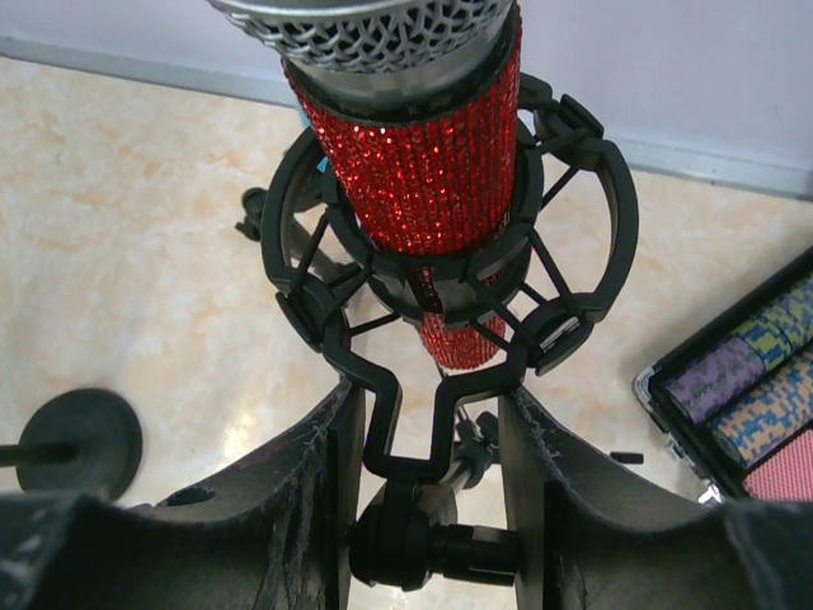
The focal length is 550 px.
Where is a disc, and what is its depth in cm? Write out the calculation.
Location: (87, 418)
Opposite edges: (21, 435), (141, 448)
Apparent size = √((141 - 21)² + (448 - 435)²) = 121 px
True size ≈ 10.7 cm
Distance = focal length · true size / apparent size = 550 · 10.7 / 121 = 48.6 cm
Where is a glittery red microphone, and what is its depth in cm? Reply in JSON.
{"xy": [402, 66], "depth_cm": 7.5}
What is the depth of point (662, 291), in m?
0.462
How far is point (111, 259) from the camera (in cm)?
52.2
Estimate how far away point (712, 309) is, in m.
0.455
